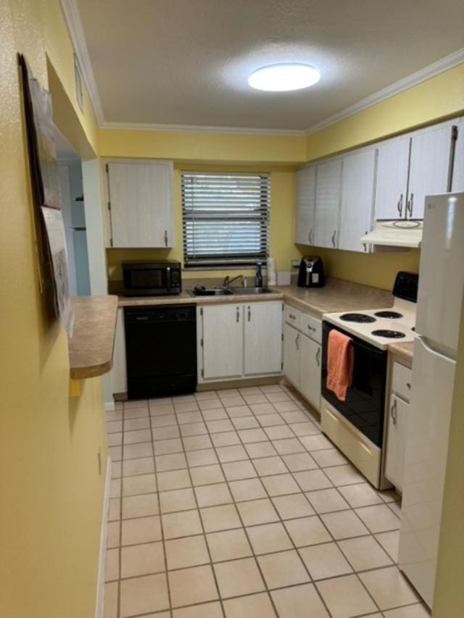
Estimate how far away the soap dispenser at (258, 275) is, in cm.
469.1
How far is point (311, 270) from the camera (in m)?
4.54
